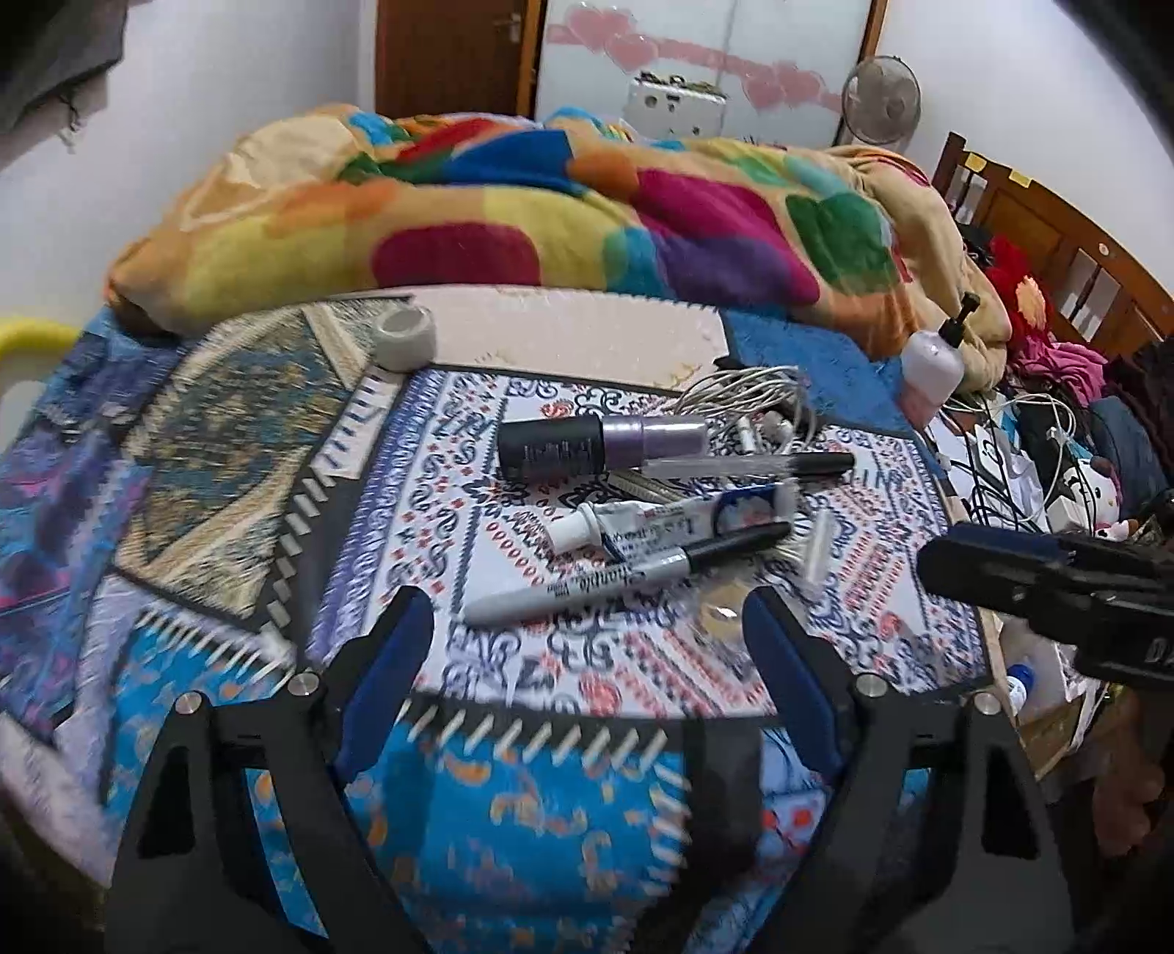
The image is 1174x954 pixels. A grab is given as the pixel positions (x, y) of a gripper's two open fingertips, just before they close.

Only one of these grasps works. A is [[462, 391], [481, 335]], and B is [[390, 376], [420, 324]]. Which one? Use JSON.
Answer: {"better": "B", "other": "misses"}

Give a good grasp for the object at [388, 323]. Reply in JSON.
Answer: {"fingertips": [[359, 361], [455, 338]]}

